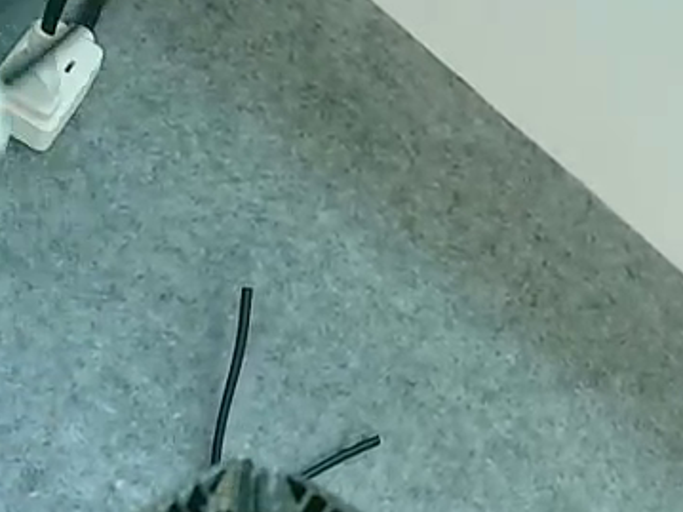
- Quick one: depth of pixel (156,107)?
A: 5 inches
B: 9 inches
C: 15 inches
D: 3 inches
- C: 15 inches
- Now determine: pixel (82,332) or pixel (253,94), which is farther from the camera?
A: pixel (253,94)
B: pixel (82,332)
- A: pixel (253,94)
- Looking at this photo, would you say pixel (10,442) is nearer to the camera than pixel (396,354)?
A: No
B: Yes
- B: Yes
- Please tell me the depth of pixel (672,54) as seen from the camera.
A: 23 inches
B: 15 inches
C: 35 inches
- B: 15 inches
